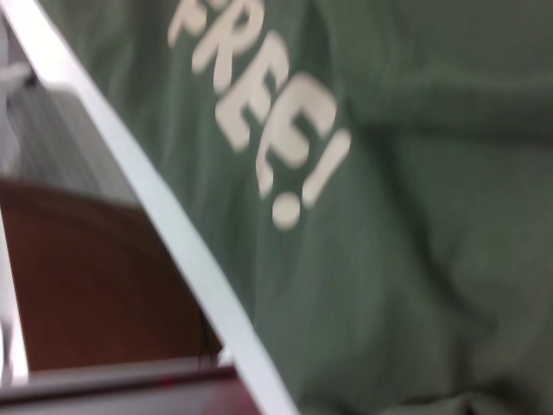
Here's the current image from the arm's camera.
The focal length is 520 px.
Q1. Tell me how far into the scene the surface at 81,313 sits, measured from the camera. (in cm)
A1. The surface at 81,313 sits about 79.1 centimeters away.

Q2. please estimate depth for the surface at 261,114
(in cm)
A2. That's 27.3 centimeters.

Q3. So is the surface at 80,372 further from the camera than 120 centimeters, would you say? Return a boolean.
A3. False

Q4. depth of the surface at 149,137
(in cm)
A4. Estimated at 32.8 centimeters.

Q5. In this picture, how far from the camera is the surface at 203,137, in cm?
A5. 29.9 centimeters.

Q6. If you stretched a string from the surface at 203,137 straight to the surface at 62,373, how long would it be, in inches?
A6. About 22.4 inches.

